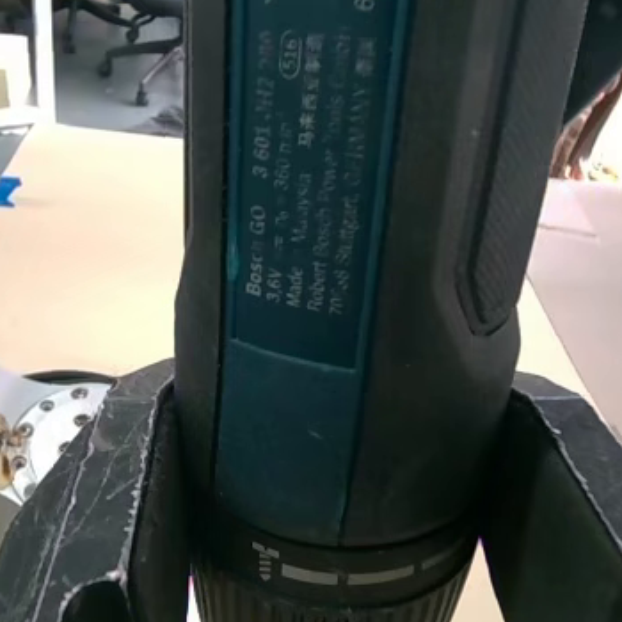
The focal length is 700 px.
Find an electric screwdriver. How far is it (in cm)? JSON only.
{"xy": [382, 27], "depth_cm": 5.5}
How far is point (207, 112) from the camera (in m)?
0.061
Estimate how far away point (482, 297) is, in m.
0.063
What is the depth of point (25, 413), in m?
0.240
